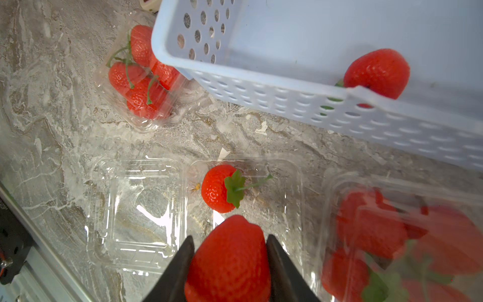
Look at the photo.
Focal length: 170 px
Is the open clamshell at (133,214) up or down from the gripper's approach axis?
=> down
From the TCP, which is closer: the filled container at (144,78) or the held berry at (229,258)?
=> the held berry
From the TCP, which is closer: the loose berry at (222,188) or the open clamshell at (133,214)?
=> the loose berry
